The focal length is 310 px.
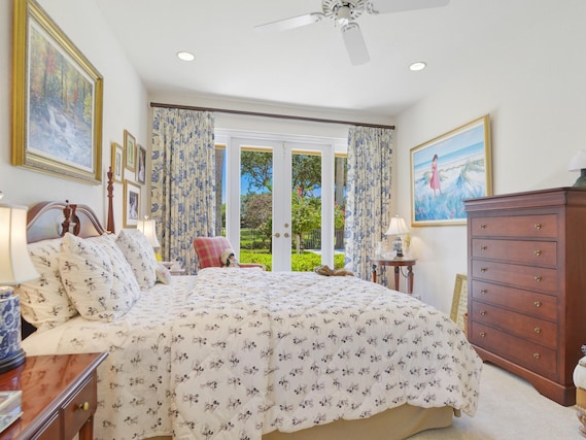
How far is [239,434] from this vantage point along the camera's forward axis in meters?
1.34

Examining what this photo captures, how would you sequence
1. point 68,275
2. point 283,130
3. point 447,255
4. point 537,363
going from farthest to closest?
point 283,130
point 447,255
point 537,363
point 68,275

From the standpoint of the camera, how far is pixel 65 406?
91cm

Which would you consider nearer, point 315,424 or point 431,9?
point 315,424

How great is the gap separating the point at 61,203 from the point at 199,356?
1294 mm

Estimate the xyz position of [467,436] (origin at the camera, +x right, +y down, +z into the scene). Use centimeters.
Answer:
(97, 120, 170)

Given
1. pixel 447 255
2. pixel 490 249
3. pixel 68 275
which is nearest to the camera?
pixel 68 275

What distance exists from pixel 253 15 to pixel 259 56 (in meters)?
0.60

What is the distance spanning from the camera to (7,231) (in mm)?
917

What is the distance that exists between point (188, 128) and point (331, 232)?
256cm

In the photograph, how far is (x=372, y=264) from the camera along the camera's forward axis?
4692mm

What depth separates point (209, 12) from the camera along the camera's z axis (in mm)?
2505

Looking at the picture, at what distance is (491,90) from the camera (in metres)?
2.99

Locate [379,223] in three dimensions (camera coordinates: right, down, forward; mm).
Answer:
(1348, 48, 4757)

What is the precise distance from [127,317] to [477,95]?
3.65 metres

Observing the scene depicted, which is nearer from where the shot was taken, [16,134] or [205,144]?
[16,134]

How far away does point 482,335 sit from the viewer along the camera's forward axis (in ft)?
8.56

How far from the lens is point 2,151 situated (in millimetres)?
1452

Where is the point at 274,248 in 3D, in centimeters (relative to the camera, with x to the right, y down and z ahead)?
(-28, 44, 464)

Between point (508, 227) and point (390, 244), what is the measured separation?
2.44m

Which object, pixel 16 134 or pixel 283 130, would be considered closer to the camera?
pixel 16 134

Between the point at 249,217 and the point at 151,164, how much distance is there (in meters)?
1.49

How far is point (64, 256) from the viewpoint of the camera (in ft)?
4.65
